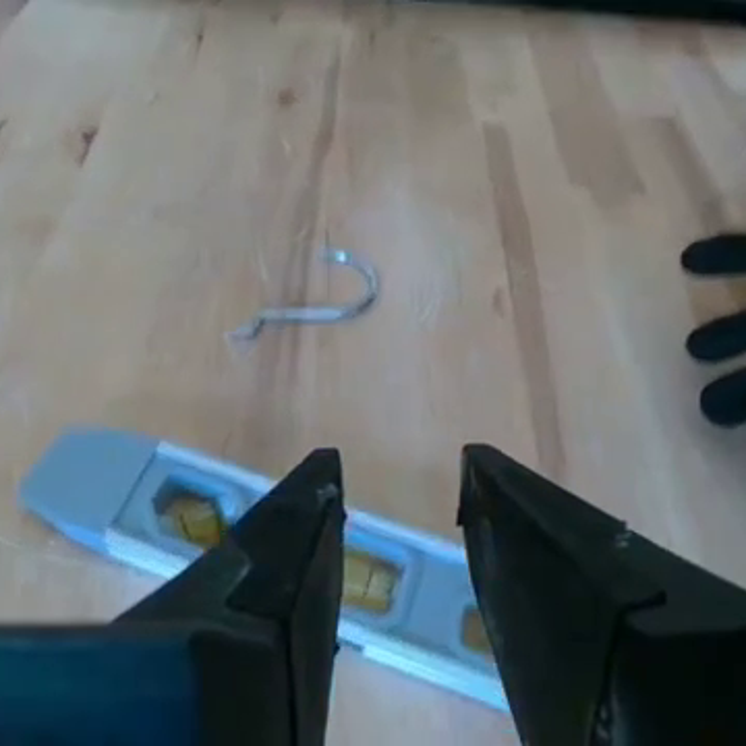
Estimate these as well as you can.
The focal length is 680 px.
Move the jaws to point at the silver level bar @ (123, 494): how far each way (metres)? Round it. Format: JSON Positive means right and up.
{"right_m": -0.08, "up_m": -0.06}
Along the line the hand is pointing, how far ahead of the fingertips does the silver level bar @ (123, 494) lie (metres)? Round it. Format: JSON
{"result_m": 0.10}
